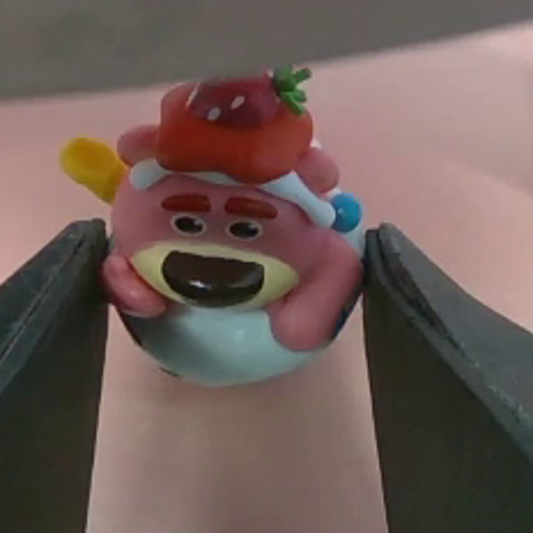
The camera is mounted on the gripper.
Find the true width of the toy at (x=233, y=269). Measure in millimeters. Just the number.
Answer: 34
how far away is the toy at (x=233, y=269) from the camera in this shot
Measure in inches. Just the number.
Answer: 4.6
